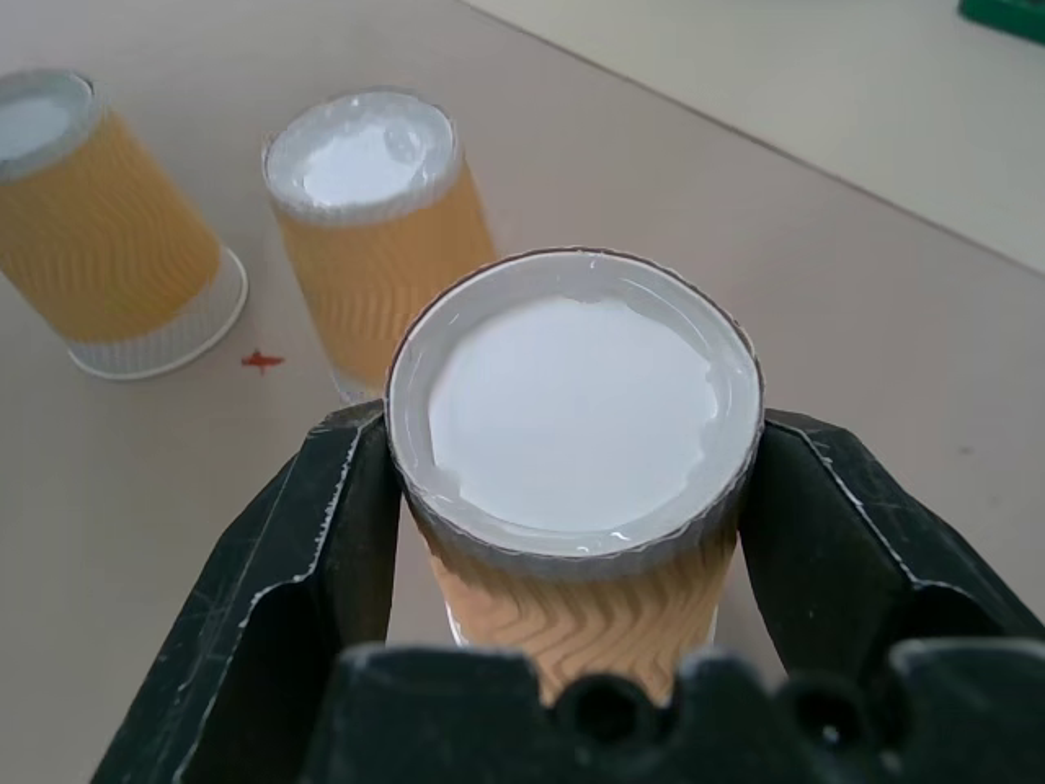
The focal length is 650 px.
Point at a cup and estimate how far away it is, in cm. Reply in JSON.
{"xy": [575, 396], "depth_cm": 9.2}
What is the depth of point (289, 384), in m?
0.235
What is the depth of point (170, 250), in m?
0.222
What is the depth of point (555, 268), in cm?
10.3
